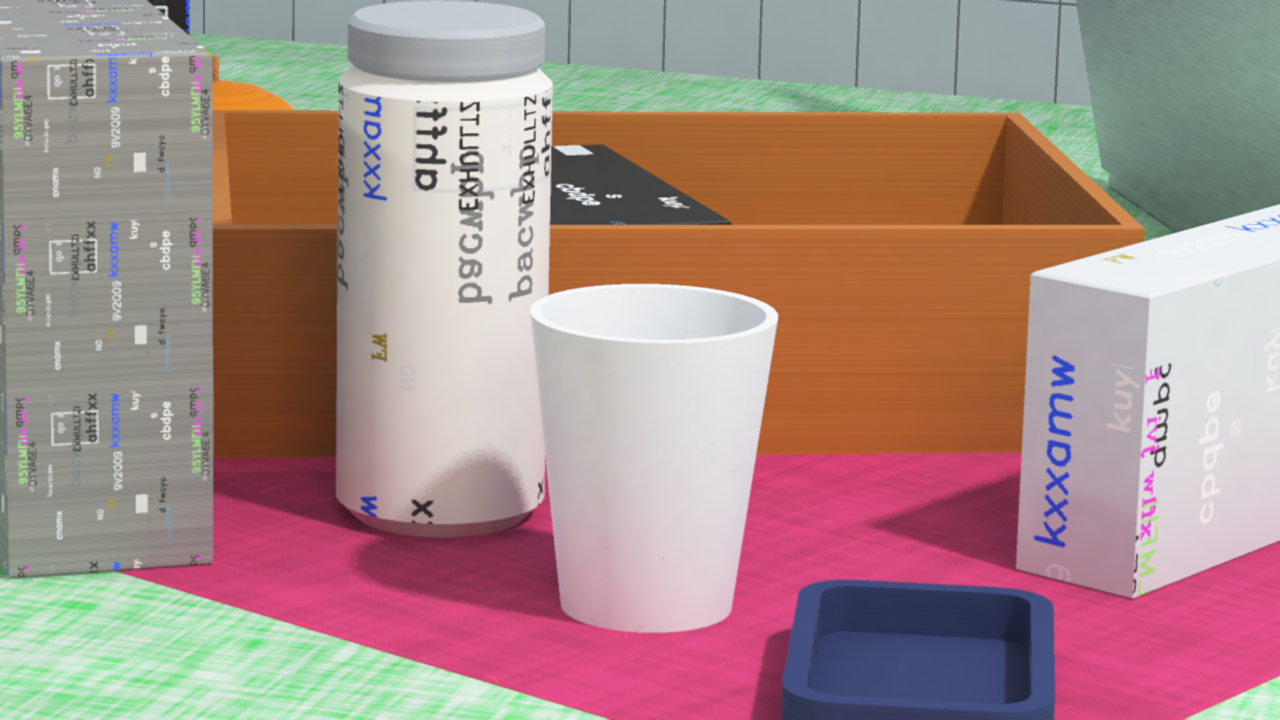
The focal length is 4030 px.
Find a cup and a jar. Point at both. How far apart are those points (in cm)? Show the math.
Cup: at (650, 447), depth ≈ 110.7 cm
Jar: at (441, 266), depth ≈ 118.4 cm
Offset in the image plane ≈ 8.0 cm
Depth offset = 118.4 - 110.7 = 7.7 cm
Straight-line distance = √(offset in the image plane² + depth offset²) = √(8.0² + 7.7²) = 11.1 cm
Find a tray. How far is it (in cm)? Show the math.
Location: (919, 653)
Edge pixels: (788, 649), (1054, 649)
Apparent size = 1054 - 788 = 266 px
Real size ≈ 7.1 cm
Depth = focal length · real size / apparent size = 4030 · 7.1 / 266 = 107.6 cm
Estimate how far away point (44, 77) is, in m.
1.127
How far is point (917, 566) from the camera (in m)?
1.194
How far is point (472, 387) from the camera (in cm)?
119.5
